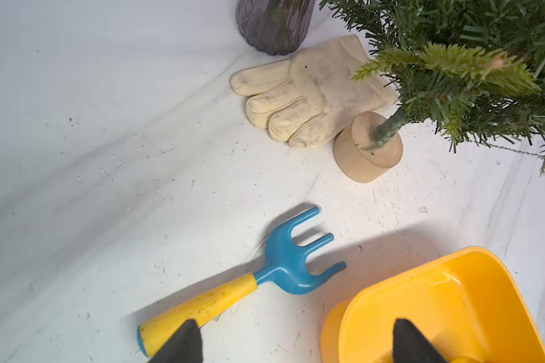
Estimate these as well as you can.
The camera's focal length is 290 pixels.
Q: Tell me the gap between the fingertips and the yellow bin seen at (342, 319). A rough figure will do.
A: Estimated at 17 cm.
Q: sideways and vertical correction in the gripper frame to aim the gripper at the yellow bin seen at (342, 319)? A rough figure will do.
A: Aligning the claw with the yellow bin seen at (342, 319) in the tool frame takes 3 cm to the right and 13 cm down.
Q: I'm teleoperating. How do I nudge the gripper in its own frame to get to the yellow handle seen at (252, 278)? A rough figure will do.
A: Go 5 cm to the left, 12 cm down and 14 cm forward.
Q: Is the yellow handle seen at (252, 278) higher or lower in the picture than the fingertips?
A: The yellow handle seen at (252, 278) is higher in the picture.
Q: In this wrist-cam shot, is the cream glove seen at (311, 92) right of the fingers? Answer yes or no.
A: yes
